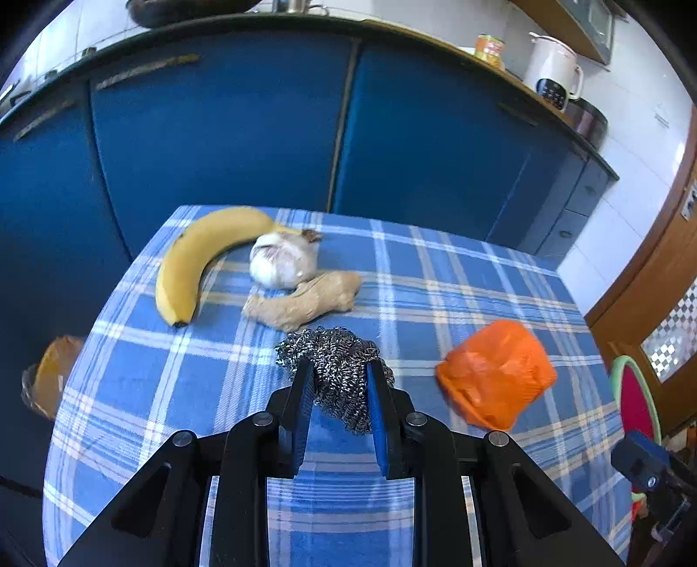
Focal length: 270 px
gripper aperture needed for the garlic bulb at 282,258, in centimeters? about 5.2 centimeters
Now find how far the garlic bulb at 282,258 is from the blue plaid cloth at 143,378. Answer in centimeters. about 13.7 centimeters
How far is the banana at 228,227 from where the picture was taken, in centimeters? about 22.1 centimeters
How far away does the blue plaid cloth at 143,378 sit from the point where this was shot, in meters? about 0.143 meters
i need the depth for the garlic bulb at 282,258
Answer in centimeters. about 19.7 centimeters
